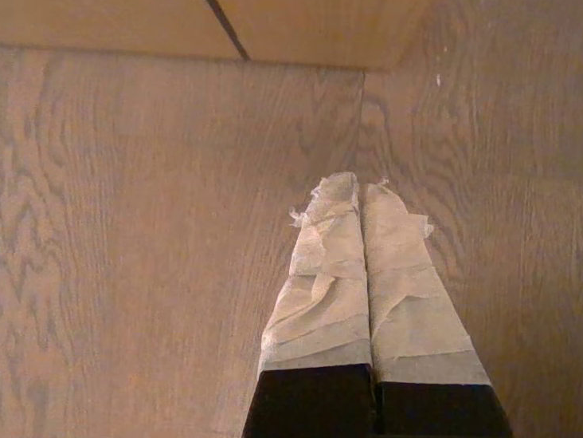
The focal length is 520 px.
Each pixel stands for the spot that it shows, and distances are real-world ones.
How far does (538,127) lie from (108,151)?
490mm

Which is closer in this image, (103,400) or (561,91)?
(561,91)

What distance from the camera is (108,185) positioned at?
1.974ft

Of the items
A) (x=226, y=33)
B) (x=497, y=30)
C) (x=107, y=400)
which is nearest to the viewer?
(x=226, y=33)

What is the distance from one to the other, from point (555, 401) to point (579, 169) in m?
0.268

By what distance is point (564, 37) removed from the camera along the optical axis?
1.848 feet

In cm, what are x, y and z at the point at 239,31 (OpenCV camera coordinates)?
(-4.6, -16.6, 45.8)

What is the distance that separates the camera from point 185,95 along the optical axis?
590 millimetres

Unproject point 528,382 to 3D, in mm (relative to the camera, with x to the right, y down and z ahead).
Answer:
(273, 188, 587)

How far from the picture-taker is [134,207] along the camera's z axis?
1.974 feet

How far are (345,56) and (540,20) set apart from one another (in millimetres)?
237

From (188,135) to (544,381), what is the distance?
1.631 feet

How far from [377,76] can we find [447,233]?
0.194 metres

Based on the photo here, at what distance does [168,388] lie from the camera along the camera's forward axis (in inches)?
24.15

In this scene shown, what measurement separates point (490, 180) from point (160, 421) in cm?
47.5

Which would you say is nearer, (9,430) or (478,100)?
(478,100)

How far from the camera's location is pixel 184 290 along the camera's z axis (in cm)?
60.5

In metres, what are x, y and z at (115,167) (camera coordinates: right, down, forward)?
(-0.202, -0.059, 0.600)

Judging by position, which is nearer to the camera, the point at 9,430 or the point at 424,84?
the point at 424,84

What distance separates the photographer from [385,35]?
434 millimetres

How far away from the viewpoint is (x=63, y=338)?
61.7 centimetres

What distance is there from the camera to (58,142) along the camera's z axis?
0.601 meters

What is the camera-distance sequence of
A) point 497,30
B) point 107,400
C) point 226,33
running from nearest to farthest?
1. point 226,33
2. point 497,30
3. point 107,400
